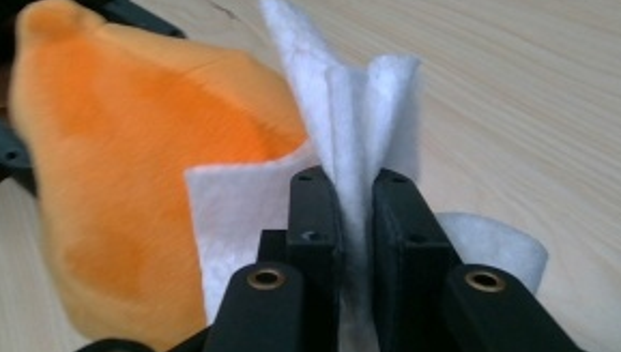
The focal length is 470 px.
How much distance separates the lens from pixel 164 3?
45.1cm

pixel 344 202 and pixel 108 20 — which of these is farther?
pixel 108 20

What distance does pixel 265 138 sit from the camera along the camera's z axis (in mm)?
108

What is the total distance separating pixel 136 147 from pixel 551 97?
0.770ft

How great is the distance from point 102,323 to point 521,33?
0.982ft

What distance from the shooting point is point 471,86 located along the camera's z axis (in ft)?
0.92

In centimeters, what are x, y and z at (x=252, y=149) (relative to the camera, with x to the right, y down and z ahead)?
(-1.3, -0.6, 10.8)

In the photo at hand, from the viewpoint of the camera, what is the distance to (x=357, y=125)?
0.10 metres

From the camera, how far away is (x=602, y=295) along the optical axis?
18.6 centimetres

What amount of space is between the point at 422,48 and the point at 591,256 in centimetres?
17.5

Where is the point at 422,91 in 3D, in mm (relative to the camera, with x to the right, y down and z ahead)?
(68, -52, 287)

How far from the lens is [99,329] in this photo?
0.365 feet

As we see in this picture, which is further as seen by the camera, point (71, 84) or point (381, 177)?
point (71, 84)

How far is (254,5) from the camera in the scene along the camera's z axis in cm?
40.8

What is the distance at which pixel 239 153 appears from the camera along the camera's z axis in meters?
0.11

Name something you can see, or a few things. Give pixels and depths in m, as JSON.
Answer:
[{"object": "orange toy", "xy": [136, 192], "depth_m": 0.108}, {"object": "folded white wipe", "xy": [349, 127], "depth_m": 0.096}]

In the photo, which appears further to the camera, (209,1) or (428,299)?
(209,1)

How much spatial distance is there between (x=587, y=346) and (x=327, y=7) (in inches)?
11.80
